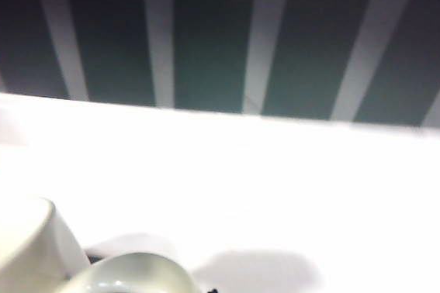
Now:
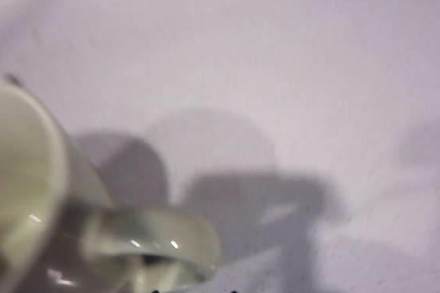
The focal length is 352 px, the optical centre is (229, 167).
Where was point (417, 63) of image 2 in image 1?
out of view
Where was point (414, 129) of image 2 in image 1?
out of view
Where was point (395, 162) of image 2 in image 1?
out of view
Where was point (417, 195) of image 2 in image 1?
out of view
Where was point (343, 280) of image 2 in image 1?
out of view
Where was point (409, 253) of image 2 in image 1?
out of view
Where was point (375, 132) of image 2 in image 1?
out of view
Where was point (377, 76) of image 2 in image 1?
out of view
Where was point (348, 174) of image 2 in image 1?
out of view
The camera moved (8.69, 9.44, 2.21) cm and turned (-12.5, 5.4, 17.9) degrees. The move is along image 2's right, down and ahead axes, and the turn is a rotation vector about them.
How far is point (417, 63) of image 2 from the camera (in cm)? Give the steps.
Match in image 1: out of view, so can't triangulate
Depth by eye ≈ 22.6 cm
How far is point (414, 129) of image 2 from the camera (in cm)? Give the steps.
Match in image 1: out of view, so can't triangulate
Depth by eye ≈ 20.0 cm
